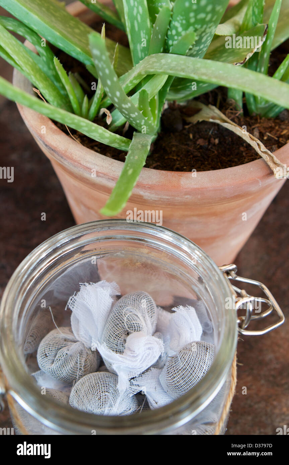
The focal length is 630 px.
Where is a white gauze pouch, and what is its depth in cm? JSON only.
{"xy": [131, 337], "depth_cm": 28.7}
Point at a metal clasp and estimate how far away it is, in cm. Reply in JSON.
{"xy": [250, 302], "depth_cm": 30.2}
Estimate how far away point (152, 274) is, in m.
0.318
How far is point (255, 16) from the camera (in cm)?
32.2
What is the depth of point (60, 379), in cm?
29.3
